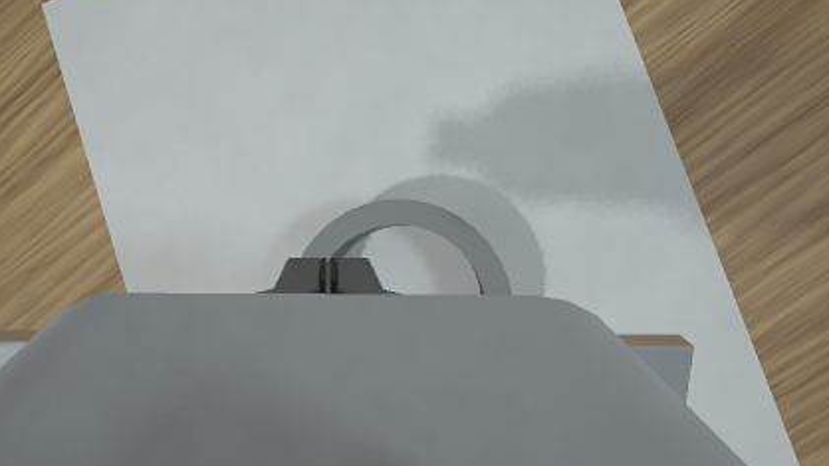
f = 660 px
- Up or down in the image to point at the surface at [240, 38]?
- Up
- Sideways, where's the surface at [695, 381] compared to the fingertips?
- Right 17.2 cm
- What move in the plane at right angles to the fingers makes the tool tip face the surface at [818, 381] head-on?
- Right 22.4 cm / down 8.8 cm
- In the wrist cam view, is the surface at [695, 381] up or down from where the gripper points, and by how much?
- Down 9.3 cm
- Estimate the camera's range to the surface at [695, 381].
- 30.8 cm
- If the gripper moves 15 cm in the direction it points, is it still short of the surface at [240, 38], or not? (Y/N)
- Y
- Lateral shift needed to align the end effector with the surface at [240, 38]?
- Left 4.8 cm
